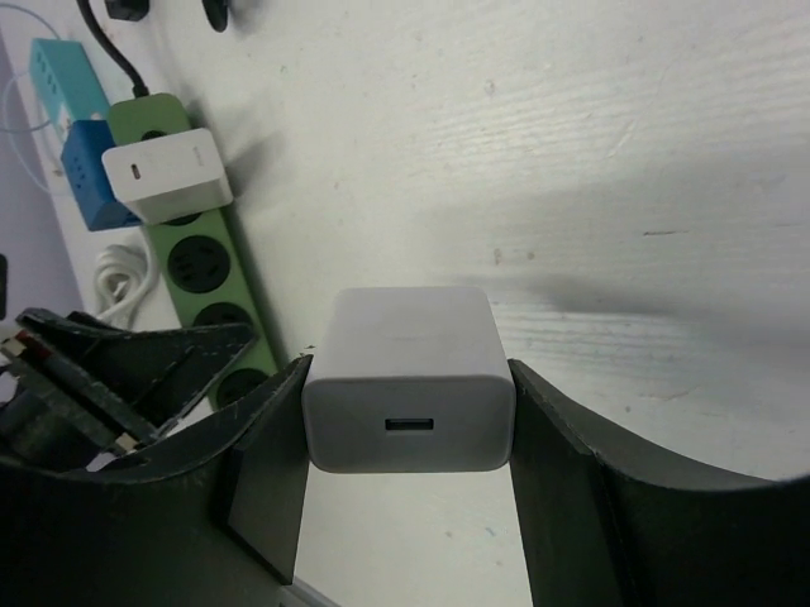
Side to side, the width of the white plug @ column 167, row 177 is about 0.06 meters.
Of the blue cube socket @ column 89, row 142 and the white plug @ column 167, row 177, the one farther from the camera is the blue cube socket.
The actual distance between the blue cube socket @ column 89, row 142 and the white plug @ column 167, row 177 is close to 0.12 meters.
